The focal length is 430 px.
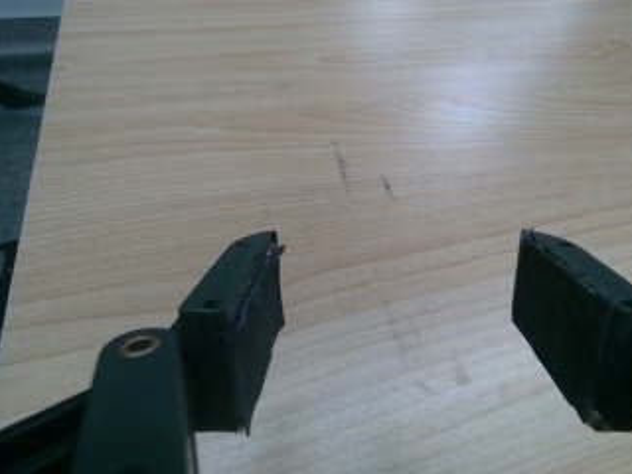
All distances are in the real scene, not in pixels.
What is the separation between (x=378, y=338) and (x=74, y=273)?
130mm

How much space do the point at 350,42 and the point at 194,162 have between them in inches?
6.10

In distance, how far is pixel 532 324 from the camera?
93 millimetres

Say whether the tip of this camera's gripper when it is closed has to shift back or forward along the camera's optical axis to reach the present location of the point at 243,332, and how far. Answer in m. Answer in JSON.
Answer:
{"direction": "back", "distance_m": 0.035}

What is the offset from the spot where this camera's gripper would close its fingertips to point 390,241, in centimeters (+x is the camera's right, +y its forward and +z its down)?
(1.6, 9.1, -0.5)

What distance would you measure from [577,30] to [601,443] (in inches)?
12.94

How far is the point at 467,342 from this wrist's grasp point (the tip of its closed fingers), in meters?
0.08

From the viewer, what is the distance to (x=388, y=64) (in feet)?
0.96

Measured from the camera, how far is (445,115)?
0.26 meters

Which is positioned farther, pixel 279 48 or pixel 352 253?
pixel 279 48

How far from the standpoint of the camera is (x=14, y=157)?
42.07 inches

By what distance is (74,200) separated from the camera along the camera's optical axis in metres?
0.21

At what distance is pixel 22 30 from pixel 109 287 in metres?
1.49

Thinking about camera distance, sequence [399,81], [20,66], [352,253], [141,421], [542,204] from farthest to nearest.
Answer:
[20,66], [399,81], [542,204], [352,253], [141,421]

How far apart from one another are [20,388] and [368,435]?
12.5 cm

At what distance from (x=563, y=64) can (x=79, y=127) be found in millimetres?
327

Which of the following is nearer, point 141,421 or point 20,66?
point 141,421

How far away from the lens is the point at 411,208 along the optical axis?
21.6 cm

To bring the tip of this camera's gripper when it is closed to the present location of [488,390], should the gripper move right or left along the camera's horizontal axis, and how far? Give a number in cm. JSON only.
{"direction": "right", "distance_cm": 4.8}

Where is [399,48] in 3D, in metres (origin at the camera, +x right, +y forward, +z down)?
(0.061, 0.306, -0.137)

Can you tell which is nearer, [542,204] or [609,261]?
[609,261]

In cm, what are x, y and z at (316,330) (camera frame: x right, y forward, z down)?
(0.1, 17.5, 3.8)

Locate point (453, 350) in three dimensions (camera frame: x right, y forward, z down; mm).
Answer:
(56, 171, 47)

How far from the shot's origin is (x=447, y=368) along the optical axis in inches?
6.56

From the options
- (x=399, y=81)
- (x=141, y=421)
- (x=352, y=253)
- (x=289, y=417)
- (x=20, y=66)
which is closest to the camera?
(x=141, y=421)

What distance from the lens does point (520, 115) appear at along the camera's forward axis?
26.6cm

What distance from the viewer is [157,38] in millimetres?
299
